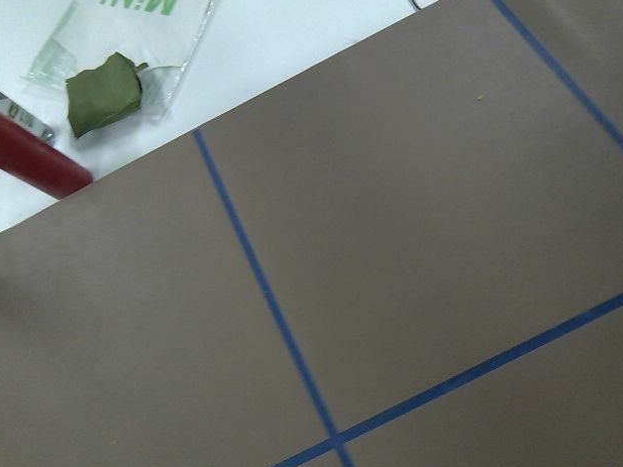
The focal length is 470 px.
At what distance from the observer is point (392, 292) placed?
478mm

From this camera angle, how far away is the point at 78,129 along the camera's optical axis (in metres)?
0.730

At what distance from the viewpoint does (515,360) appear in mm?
431

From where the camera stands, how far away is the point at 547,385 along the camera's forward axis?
42.0 centimetres

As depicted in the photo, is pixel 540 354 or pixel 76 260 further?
pixel 76 260

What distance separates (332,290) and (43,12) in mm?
789

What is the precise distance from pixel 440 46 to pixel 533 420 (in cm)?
41.6

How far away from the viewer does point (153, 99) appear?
0.747 metres

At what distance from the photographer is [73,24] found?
83.8 cm

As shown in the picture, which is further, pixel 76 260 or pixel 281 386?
pixel 76 260

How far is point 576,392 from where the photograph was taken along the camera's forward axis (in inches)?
16.28

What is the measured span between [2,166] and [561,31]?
2.279 ft

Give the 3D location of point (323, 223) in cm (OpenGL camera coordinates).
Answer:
(1.3, 1.1, -51.8)

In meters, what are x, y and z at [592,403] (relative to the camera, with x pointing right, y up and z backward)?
(0.246, -0.150, -0.408)

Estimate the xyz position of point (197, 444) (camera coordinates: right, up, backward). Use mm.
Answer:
(-115, -212, -470)

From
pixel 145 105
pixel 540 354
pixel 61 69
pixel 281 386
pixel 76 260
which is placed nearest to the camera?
pixel 540 354

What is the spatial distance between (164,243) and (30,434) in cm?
25.2

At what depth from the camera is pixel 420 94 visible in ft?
1.784

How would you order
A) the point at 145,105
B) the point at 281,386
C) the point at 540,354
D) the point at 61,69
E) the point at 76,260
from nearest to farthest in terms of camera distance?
the point at 540,354 → the point at 281,386 → the point at 76,260 → the point at 145,105 → the point at 61,69

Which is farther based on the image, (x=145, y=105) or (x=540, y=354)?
(x=145, y=105)

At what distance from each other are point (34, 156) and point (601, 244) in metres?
0.670

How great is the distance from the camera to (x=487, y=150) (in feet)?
1.658

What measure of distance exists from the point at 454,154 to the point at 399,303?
174 mm
